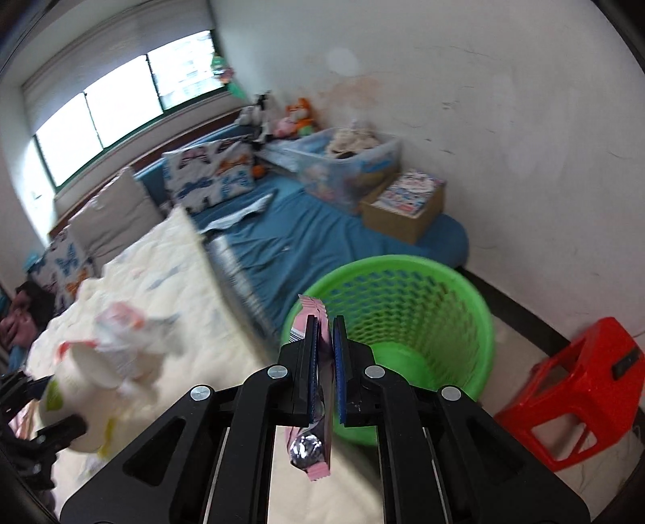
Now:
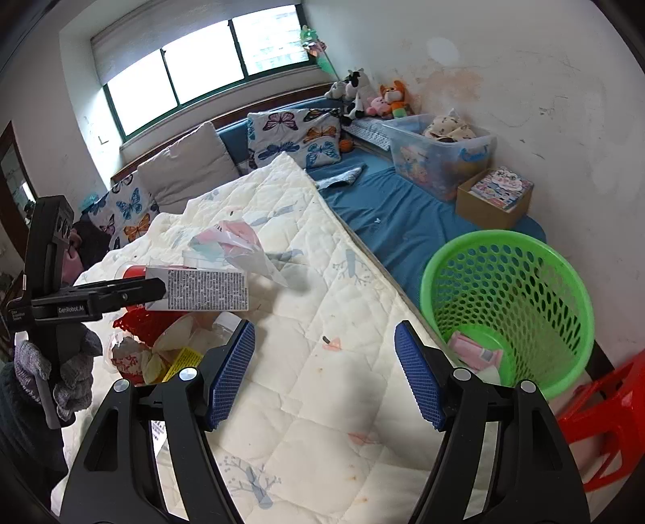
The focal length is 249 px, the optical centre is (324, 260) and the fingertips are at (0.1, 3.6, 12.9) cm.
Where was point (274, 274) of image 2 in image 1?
[154, 344]
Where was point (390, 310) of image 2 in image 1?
[243, 366]
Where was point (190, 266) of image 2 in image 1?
[95, 342]
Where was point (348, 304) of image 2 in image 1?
[211, 363]
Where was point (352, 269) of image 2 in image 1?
[217, 329]
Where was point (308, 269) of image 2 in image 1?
[186, 331]
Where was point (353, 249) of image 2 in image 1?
[218, 309]
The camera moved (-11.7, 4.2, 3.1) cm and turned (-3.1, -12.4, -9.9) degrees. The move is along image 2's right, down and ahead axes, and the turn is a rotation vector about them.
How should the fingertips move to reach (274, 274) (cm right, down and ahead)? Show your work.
Match in image 1: (154, 344)
Lens distortion: too large to triangulate
Depth ≈ 23.7 cm
Right of the camera = (x − centre x) × depth / focal length = (274 − 324) × 23.7 / 249 = -4.8 cm
Down from the camera = (y − centre y) × depth / focal length = (274 − 260) × 23.7 / 249 = 1.3 cm
From the fingertips = (right, down, depth) − fingertips = (-4.8, 1.3, 23.7) − (0.1, 3.6, 12.9) = (-4.9, -2.3, 10.8) cm
Between the fingers? no
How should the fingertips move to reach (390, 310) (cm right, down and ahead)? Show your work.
Match in image 1: (243, 366)
Lens distortion: too large to triangulate
Depth ≈ 23.7 cm
Right of the camera ≈ 6.5 cm
Down from the camera ≈ 5.0 cm
From the fingertips = (right, down, depth) − fingertips = (6.5, 5.0, 23.7) − (0.1, 3.6, 12.9) = (6.4, 1.4, 10.8) cm
Between the fingers? no
